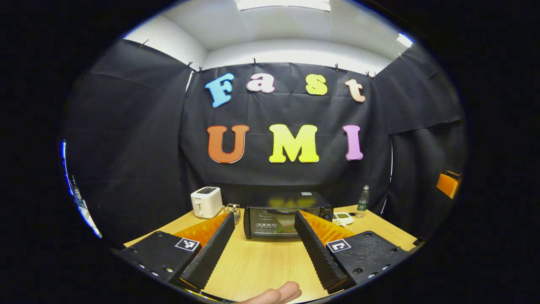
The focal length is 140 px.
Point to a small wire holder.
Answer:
(233, 210)

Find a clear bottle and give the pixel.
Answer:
[363, 200]

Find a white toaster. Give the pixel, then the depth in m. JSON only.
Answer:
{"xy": [206, 202], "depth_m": 0.569}

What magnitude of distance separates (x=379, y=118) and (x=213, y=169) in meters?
1.328

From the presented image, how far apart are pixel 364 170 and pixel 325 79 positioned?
2.957 feet

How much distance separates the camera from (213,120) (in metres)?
0.912

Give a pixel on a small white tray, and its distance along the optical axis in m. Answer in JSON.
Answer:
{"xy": [344, 218], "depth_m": 0.552}

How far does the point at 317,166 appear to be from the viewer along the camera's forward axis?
0.825 m

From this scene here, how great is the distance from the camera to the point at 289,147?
2.781 feet

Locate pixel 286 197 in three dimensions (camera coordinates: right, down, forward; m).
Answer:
(0.078, 0.205, 0.544)

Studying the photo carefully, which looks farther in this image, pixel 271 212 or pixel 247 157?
pixel 247 157

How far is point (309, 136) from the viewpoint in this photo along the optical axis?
0.850 m

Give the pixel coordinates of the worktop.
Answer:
[261,266]

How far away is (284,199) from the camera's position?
1.679ft

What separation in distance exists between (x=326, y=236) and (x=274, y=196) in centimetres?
51.2

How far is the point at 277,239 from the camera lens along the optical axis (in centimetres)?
45.0

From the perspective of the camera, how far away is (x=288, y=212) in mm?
411

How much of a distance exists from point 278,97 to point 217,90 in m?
0.504

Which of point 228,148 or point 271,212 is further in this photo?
point 228,148

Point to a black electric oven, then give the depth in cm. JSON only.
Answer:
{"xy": [287, 219], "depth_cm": 42.4}

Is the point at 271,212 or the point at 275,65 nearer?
the point at 271,212

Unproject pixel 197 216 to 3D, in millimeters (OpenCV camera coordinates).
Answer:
(-377, 373, 579)

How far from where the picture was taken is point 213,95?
934mm
